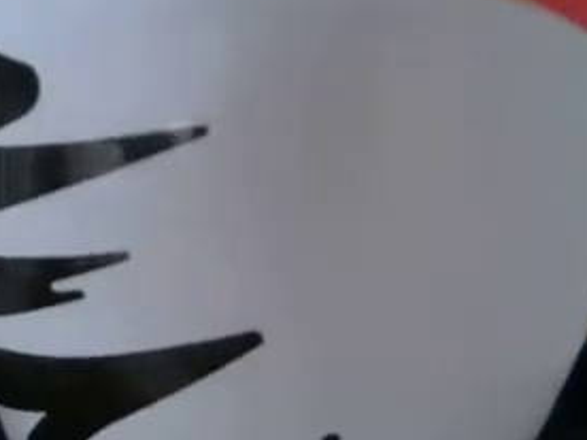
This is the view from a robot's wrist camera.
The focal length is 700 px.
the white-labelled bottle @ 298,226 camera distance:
5.8 centimeters
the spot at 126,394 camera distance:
6.4 centimeters
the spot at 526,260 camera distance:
6.5 centimeters
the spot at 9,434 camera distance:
7.5 centimeters
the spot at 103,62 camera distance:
5.5 centimeters
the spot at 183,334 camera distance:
6.1 centimeters
